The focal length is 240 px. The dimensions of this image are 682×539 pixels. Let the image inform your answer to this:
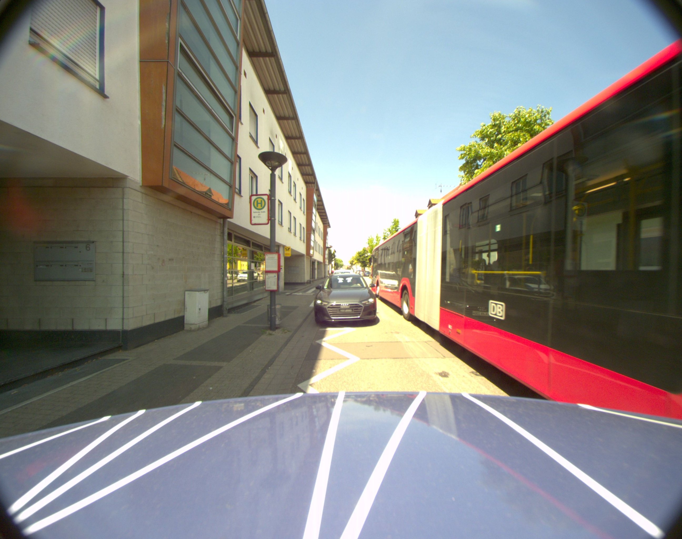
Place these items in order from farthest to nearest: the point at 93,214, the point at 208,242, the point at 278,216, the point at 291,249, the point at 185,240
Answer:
the point at 291,249 > the point at 278,216 > the point at 208,242 > the point at 185,240 > the point at 93,214

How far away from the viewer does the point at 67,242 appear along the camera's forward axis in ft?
14.0

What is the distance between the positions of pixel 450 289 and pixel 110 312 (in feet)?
19.9

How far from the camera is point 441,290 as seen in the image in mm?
4686

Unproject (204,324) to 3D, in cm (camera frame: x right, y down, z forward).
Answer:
(-357, 135, 622)

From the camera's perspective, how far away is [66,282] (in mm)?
4281

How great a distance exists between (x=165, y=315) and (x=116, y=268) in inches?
57.0

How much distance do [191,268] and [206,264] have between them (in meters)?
0.69

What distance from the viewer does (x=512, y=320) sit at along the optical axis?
2675 mm

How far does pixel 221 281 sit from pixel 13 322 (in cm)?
389

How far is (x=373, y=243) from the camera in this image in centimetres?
4541

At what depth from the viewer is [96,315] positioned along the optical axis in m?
4.29

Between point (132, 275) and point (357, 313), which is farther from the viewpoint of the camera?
point (357, 313)

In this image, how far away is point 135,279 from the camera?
4.56m

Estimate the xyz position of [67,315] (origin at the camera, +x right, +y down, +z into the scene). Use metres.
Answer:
(-4.93, 0.78, 4.29)

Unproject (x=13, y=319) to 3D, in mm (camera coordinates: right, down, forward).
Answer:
(-5897, 854, 4296)

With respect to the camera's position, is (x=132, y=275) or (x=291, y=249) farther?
(x=291, y=249)

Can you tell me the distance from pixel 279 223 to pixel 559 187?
566 inches

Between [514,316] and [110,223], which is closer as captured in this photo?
[514,316]

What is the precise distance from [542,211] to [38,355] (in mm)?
8721

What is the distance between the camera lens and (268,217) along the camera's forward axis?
5879 mm

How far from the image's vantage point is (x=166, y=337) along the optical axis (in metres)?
5.32

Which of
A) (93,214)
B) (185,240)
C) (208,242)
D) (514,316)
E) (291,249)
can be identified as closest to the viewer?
(514,316)
